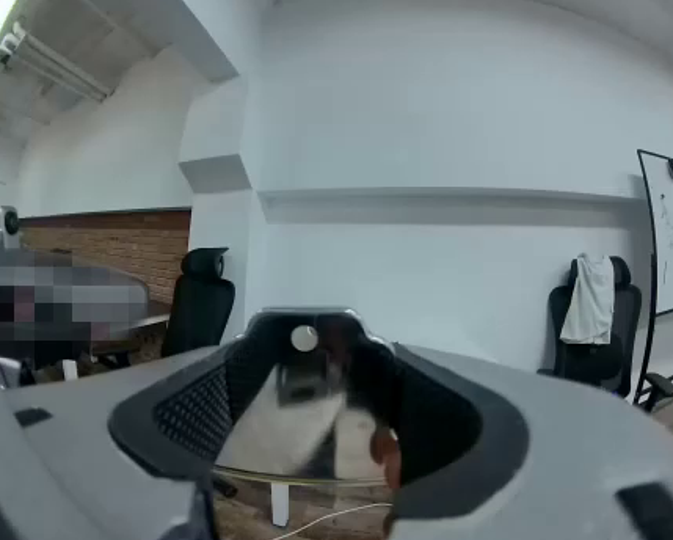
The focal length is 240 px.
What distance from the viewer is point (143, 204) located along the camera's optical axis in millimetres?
1336

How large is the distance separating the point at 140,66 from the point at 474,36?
120.11 inches

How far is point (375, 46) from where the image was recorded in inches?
41.61

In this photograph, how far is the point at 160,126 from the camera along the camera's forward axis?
1317 mm

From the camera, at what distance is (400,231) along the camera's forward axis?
1.221 meters

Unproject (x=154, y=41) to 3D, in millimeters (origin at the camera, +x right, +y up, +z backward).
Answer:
(-1718, 2149, -1227)

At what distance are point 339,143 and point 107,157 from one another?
2168mm

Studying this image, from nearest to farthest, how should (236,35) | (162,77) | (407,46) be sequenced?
(236,35) < (407,46) < (162,77)

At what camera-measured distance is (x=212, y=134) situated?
1006 mm

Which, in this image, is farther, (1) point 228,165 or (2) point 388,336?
(2) point 388,336

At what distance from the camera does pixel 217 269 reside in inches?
38.60

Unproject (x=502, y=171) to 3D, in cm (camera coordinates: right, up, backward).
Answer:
(82.7, 44.7, -98.6)

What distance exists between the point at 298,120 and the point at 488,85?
1104 mm

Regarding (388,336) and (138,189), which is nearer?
(388,336)

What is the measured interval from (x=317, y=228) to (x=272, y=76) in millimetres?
1029

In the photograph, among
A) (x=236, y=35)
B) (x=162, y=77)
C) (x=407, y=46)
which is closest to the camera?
(x=236, y=35)

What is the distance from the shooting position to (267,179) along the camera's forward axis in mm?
1155

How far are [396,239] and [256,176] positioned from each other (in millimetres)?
815

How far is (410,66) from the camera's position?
103.5 cm

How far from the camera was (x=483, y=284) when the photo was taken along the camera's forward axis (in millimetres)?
1163

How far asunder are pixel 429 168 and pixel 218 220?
1.116 meters

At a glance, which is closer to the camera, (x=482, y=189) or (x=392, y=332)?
(x=482, y=189)

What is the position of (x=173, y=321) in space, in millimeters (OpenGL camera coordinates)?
(-841, -294, -1077)
